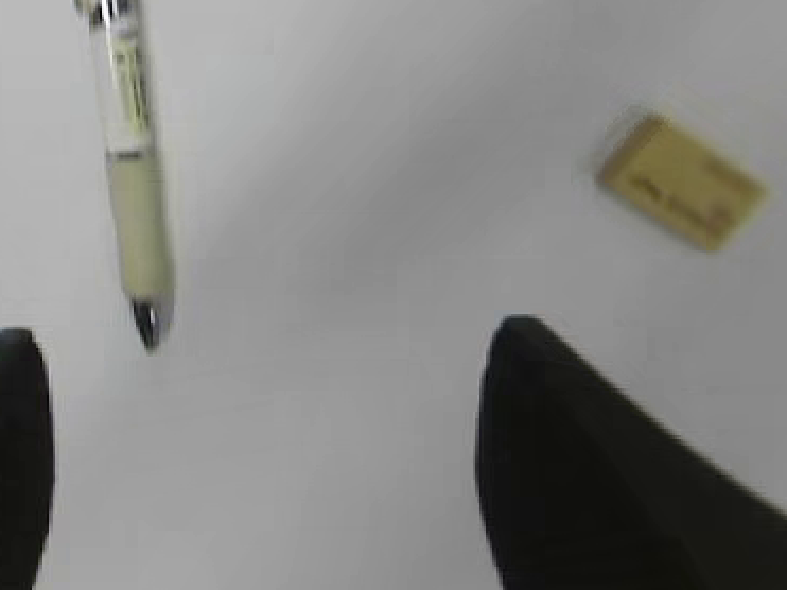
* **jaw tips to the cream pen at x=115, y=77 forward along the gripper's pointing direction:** 13.2 cm
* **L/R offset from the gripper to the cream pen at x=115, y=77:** left by 3.3 cm
